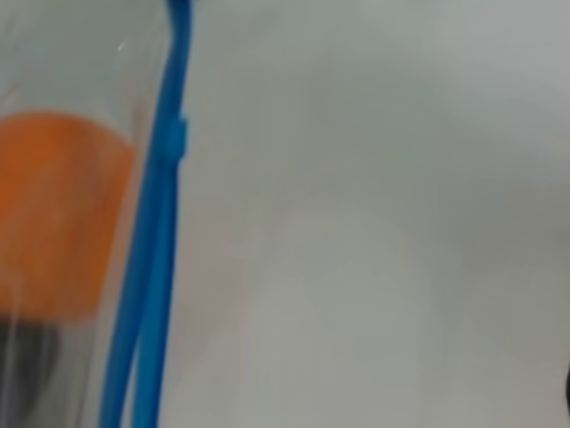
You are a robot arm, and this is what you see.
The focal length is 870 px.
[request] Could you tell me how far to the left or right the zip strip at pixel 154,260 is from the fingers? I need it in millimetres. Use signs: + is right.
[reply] -39
